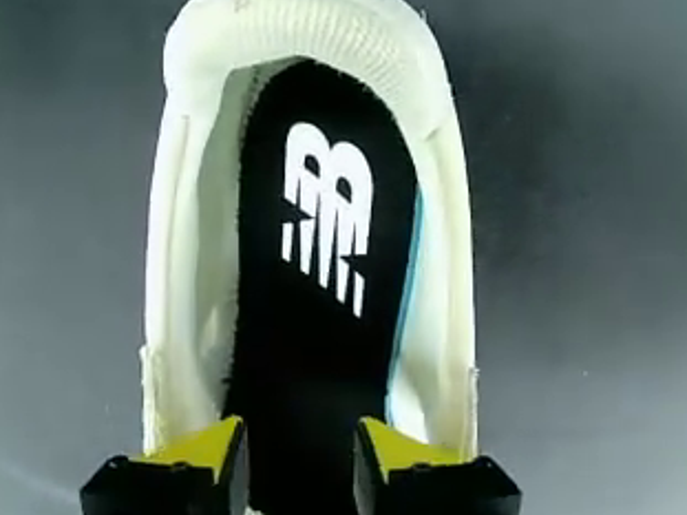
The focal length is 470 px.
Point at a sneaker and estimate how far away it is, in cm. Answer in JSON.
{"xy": [310, 297], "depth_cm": 15.1}
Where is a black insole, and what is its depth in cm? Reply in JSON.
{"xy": [325, 164], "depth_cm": 13.8}
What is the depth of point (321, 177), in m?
0.139
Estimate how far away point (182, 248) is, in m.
0.109
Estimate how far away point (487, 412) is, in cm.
20.5
